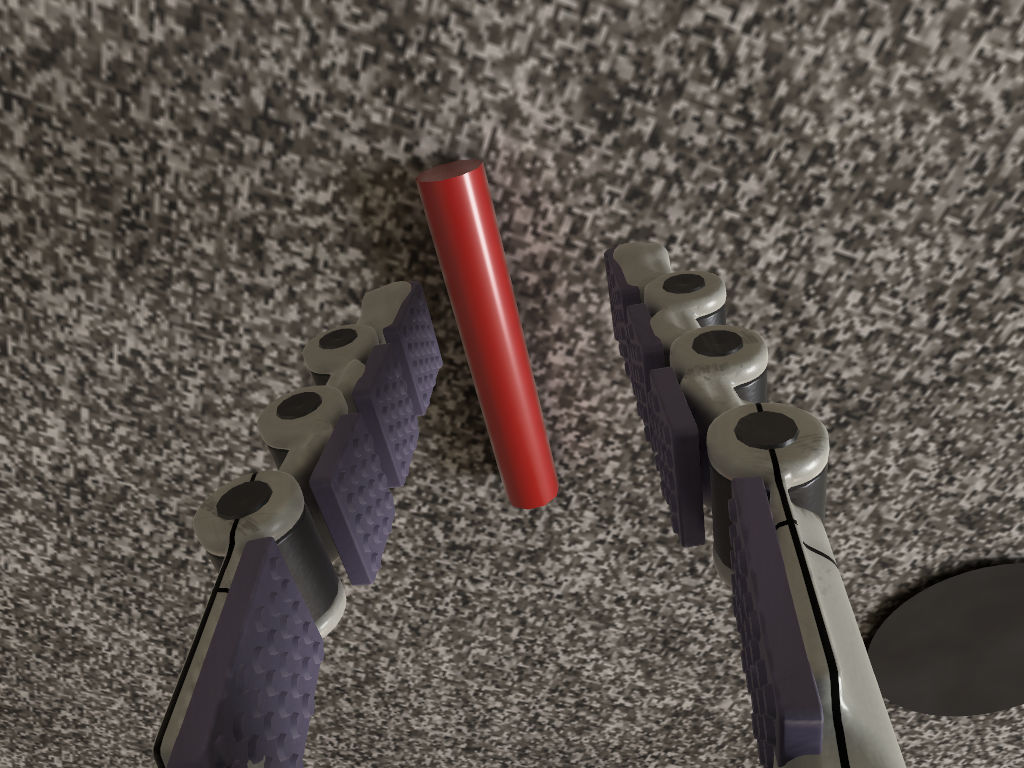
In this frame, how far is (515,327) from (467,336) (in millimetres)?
15

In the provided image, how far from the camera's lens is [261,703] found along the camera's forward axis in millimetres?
79

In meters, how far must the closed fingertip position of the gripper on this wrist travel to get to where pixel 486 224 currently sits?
0.067

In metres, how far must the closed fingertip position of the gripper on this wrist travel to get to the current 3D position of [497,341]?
0.071

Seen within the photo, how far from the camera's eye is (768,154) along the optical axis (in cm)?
20.8

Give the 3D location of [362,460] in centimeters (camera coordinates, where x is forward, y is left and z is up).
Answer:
(11.4, 2.4, -1.2)

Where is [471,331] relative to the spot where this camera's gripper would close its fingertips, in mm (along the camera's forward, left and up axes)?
(70, 14, 8)

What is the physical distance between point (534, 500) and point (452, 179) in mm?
116

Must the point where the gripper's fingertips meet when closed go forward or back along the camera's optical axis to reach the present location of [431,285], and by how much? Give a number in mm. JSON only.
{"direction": "forward", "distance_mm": 82}

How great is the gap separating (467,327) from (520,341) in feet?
0.060

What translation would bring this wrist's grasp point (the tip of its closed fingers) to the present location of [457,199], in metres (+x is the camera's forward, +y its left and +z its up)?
(0.048, 0.016, 0.043)

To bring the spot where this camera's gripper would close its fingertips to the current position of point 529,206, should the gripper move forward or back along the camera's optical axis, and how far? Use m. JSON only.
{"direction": "forward", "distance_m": 0.068}

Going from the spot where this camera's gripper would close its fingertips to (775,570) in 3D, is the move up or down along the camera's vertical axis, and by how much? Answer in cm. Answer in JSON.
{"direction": "down", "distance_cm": 2.7}

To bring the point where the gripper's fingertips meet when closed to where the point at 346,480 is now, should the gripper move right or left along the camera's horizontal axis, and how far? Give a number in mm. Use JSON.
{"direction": "left", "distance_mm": 26}

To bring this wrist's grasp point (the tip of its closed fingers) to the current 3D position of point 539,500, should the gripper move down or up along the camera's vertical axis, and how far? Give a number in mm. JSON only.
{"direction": "down", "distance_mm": 49}

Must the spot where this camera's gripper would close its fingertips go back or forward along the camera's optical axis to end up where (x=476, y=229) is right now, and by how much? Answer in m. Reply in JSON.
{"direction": "forward", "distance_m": 0.053}

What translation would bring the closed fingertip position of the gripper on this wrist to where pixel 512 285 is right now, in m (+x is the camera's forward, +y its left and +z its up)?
(0.082, 0.001, 0.024)

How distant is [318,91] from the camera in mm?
202

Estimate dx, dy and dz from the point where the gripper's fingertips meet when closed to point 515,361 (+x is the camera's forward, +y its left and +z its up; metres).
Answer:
(0.077, 0.000, -0.001)

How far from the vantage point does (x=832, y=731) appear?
0.063 meters
